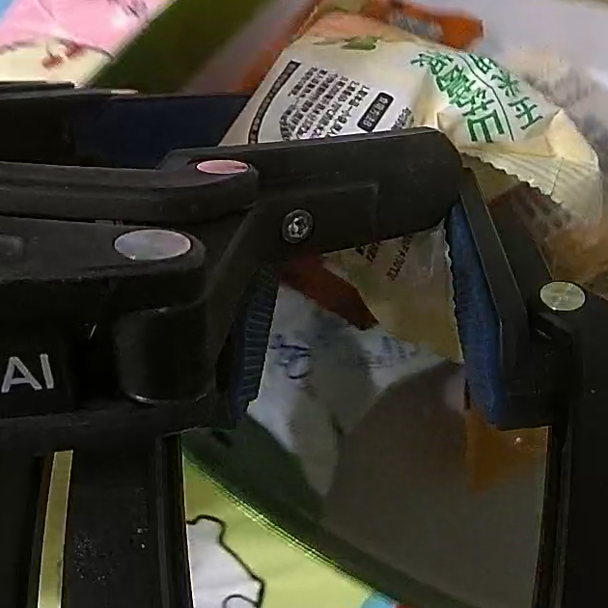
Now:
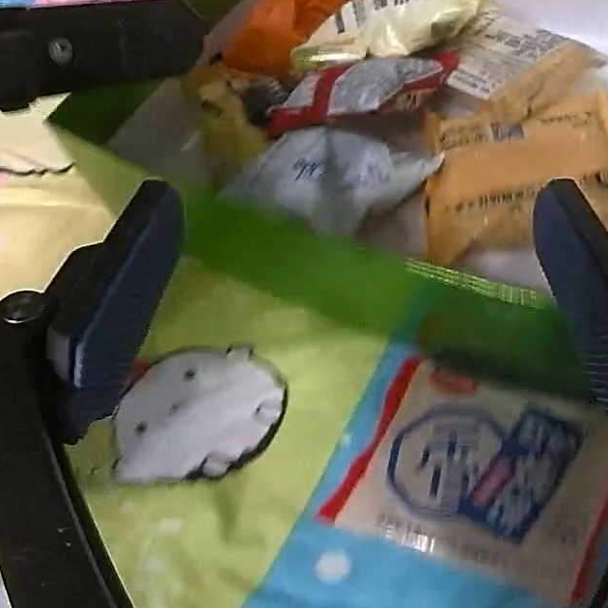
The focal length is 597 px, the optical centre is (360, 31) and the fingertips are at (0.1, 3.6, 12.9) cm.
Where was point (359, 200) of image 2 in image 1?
[377, 380]
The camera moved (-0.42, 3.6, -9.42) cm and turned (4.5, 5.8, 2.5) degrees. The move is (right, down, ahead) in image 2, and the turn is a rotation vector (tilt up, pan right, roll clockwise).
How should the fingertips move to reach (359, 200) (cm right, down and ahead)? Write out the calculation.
Same point in image 1: (377, 380)
Lens distortion: too large to triangulate
Estimated depth ≈ 21.7 cm
Right of the camera ≈ 0.0 cm
Down from the camera ≈ 6.3 cm
From the fingertips = (right, down, depth) - fingertips = (0.0, 6.3, 21.7) - (0.1, 3.6, 12.9) = (-0.1, 2.7, 8.8) cm
Between the fingers? no
